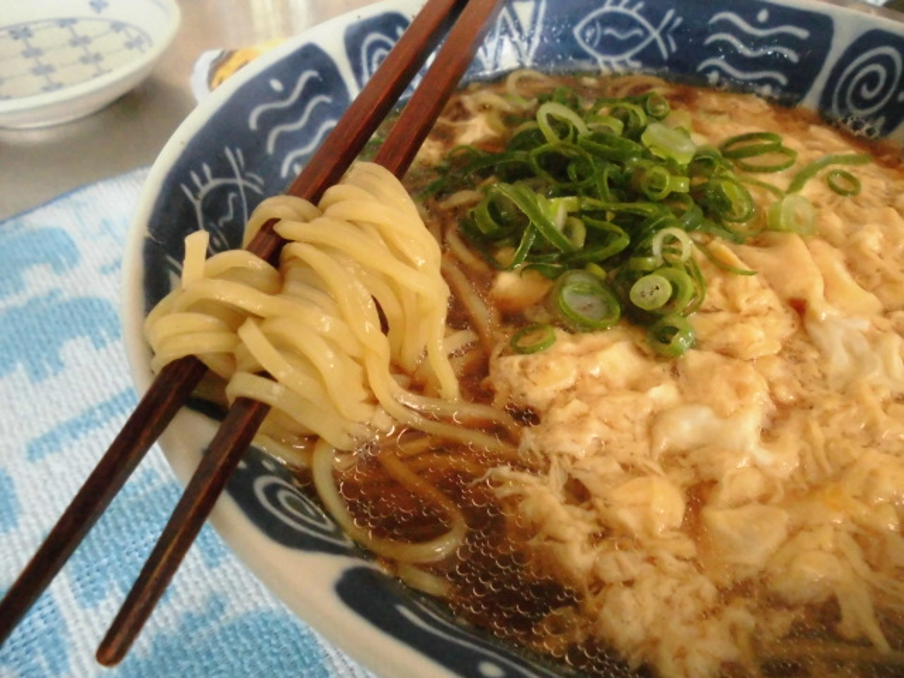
- range the sliced green onion seen at column 822, row 165 to pixel column 262, row 527: 17 centimetres.
- pixel column 787, row 331 vs the sliced green onion seen at column 822, row 165 nearer: Pixel column 787, row 331.
- pixel column 262, row 527 camera distance: 17 centimetres.
- d(pixel column 753, row 579, pixel column 69, row 326): 17 centimetres.
